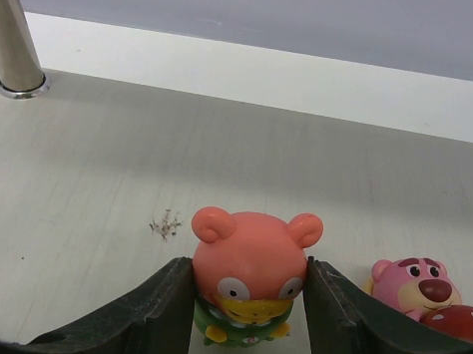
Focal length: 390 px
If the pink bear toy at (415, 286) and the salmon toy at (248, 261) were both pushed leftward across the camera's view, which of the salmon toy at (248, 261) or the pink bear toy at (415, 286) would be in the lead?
The salmon toy.

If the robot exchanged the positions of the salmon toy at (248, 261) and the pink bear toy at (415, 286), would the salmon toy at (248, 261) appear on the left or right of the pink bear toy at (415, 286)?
Right.

